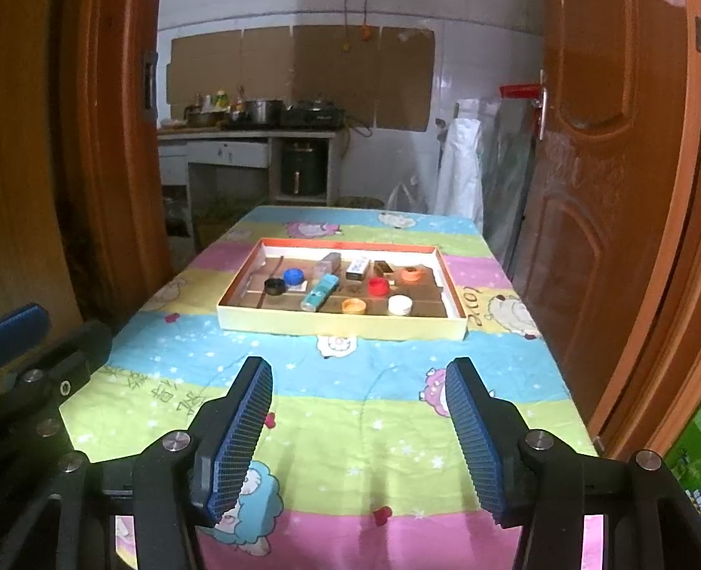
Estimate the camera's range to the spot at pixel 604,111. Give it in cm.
Looking through the camera, the spot at pixel 604,111 is about 66.7 cm away.

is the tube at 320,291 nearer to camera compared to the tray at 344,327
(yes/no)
No.

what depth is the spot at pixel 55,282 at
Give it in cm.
Along the camera's viewing axis, the spot at pixel 55,282 is 33.2 cm out.

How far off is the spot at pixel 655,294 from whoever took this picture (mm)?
In camera coordinates, the spot at pixel 655,294 has a depth of 521 mm.

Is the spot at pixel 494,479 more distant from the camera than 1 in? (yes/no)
Yes.

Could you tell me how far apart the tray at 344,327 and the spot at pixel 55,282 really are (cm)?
Measured point to point, the tray at 344,327 and the spot at pixel 55,282 are 34.1 cm apart.

